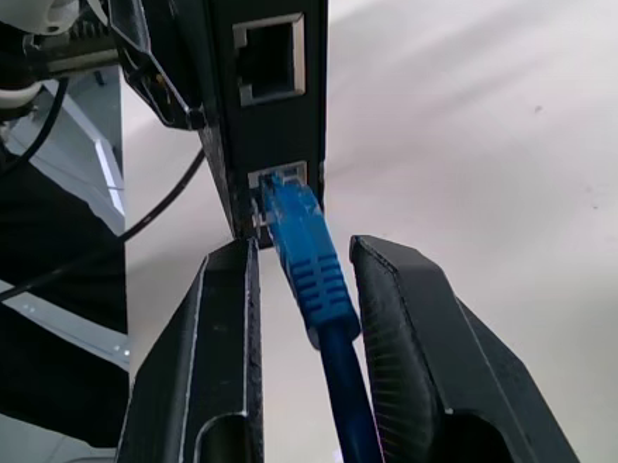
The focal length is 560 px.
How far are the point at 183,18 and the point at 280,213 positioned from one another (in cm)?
4.3

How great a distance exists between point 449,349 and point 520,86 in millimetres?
264

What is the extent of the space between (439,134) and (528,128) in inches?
1.68

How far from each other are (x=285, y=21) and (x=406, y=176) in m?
0.205

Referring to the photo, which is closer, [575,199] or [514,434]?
[514,434]

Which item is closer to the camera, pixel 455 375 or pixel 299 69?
pixel 455 375

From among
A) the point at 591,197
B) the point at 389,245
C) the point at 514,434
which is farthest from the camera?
the point at 591,197

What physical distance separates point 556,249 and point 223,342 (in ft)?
0.647

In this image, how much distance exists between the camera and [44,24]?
0.213 meters

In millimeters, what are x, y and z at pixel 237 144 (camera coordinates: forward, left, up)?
(104, 14, 16)

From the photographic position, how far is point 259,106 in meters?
0.100

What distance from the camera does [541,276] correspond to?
0.227 m

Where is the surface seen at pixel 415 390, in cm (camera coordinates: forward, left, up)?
(6.5, -1.2, -1.8)

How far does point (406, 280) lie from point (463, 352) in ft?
0.045

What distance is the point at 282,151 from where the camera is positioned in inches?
4.24

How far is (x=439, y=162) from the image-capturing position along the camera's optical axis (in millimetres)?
285

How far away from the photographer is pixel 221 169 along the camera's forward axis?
0.112 metres

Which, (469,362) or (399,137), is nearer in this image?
(469,362)

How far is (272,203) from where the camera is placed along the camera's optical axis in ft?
0.342

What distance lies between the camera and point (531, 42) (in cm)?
31.6

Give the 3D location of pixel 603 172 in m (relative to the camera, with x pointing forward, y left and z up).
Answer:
(0.245, -0.124, 0.025)

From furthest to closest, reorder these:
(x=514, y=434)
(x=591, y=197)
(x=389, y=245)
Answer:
(x=591, y=197)
(x=389, y=245)
(x=514, y=434)

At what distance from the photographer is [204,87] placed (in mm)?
104
